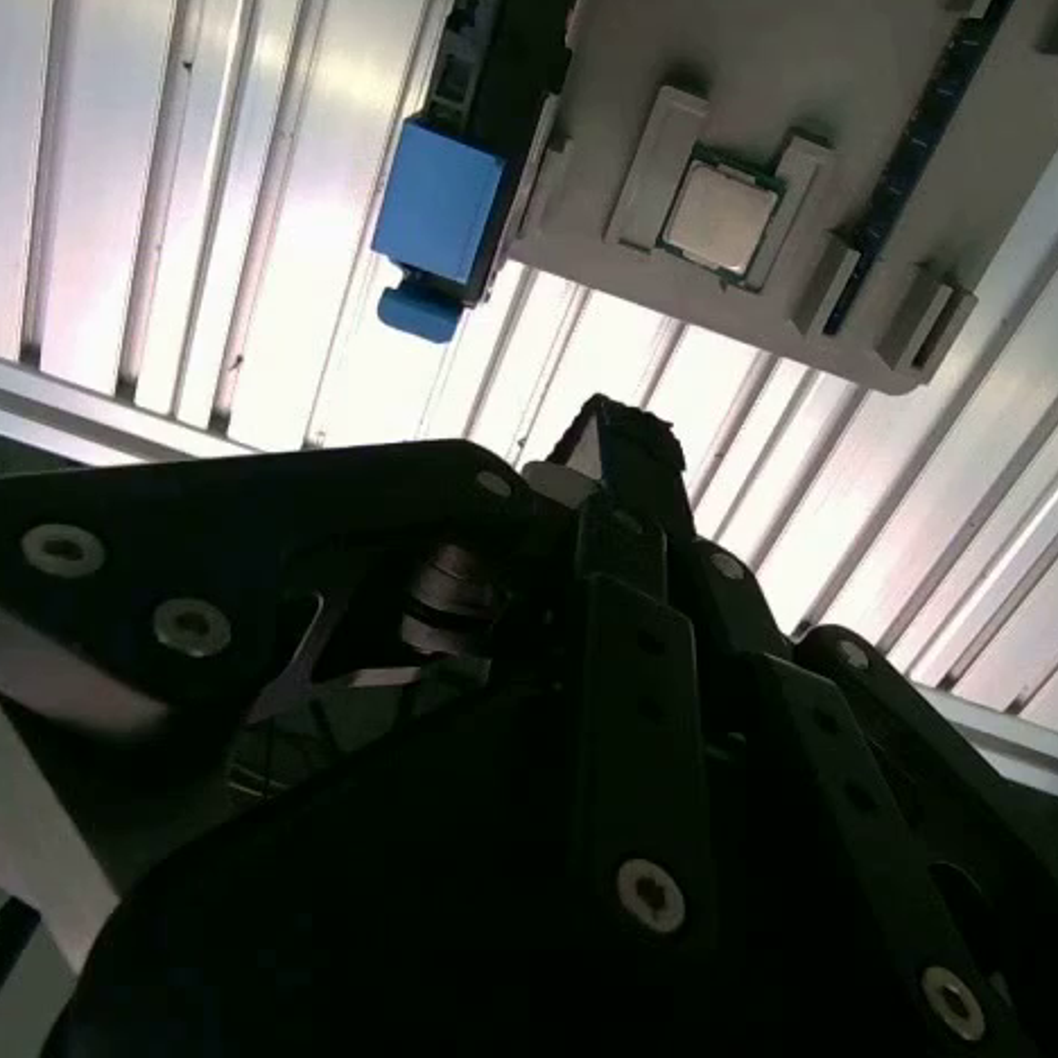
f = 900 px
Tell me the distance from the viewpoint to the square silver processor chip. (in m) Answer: 0.315 m.
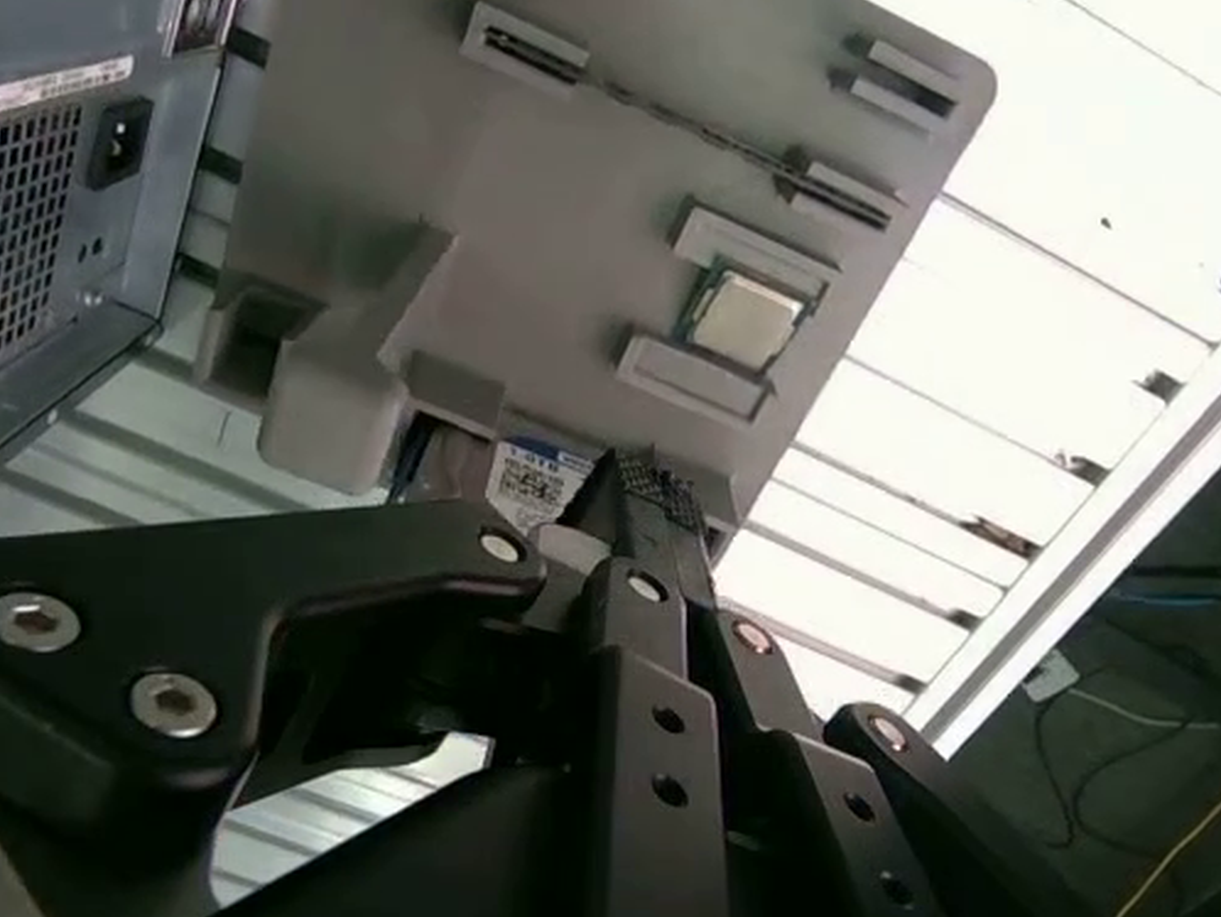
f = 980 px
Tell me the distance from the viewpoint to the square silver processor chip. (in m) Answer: 0.338 m.
